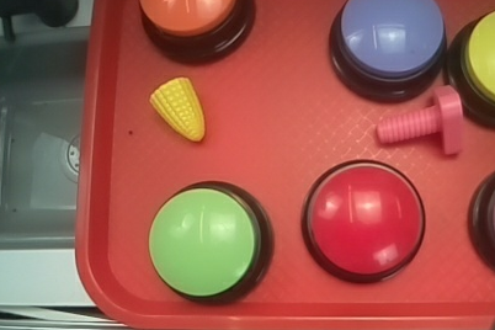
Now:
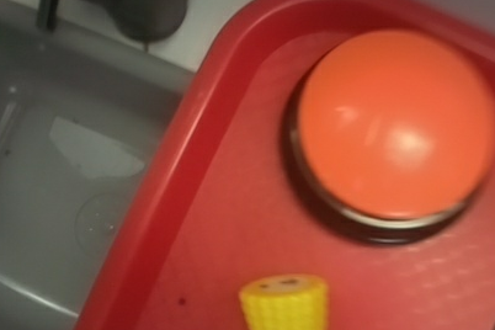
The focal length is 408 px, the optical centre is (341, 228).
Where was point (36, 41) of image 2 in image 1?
[6, 53]
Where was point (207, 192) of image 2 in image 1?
[121, 75]
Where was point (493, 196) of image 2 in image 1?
[267, 9]
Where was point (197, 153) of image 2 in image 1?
[107, 55]
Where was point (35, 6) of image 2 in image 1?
[1, 33]
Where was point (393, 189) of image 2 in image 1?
[194, 13]
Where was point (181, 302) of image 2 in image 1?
[130, 133]
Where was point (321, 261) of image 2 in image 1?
[192, 80]
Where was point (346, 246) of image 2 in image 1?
[201, 67]
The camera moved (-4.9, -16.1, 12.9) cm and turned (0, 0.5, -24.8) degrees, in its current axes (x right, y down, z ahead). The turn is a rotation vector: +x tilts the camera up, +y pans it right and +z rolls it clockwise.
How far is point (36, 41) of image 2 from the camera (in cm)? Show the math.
In image 1: (6, 53)
Lens distortion: too large to triangulate
Estimated depth ≈ 18.1 cm
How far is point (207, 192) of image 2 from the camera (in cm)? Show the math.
In image 1: (121, 75)
Lens distortion: too large to triangulate
Estimated depth ≈ 17.0 cm
